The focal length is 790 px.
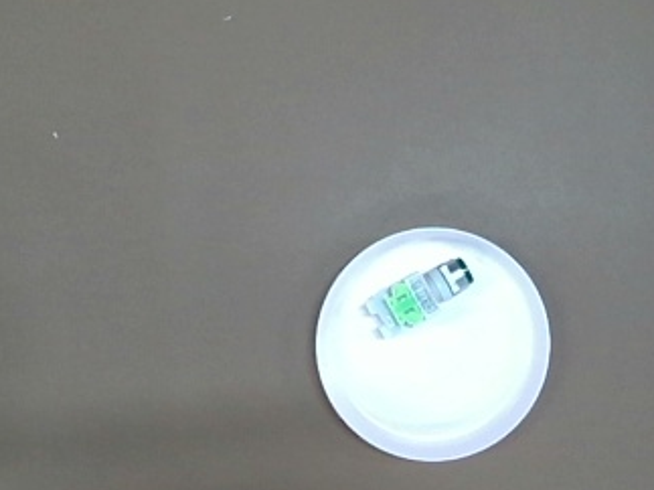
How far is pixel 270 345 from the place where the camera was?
629 mm

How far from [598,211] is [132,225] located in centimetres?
37.4

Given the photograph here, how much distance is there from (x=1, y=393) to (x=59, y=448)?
6.5cm

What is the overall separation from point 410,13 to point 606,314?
288mm

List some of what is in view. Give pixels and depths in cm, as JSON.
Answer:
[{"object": "pink plate", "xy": [438, 385], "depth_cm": 62.2}]

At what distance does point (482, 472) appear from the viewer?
2.037 ft

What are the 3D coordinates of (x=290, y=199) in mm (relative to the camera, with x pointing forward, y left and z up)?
(635, 29, 35)

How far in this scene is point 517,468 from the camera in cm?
62.1

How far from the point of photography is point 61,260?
0.636 meters

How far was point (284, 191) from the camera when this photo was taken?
0.635 metres

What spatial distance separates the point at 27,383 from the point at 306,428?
9.04 inches

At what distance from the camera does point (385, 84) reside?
63.8 cm

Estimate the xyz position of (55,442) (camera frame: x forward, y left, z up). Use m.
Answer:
(0.628, 0.221, -0.161)

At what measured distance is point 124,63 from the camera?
0.643m

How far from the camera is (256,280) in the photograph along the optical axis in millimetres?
632
